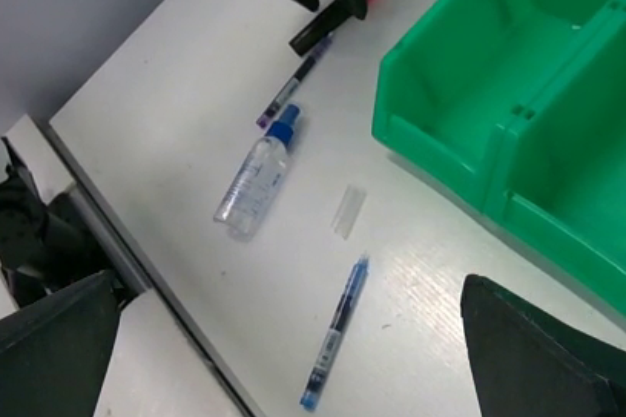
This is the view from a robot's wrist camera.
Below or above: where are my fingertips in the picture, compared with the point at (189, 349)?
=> The fingertips appear above the point at (189, 349) in the picture.
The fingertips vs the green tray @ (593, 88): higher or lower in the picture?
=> The fingertips are lower in the picture.
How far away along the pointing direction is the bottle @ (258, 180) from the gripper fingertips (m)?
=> About 0.284 m along the axis.
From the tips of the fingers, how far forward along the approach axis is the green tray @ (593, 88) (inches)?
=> About 8.6 in, forward only.
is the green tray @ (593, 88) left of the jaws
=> No.
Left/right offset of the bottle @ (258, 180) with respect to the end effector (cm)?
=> 4.3 cm left or so.
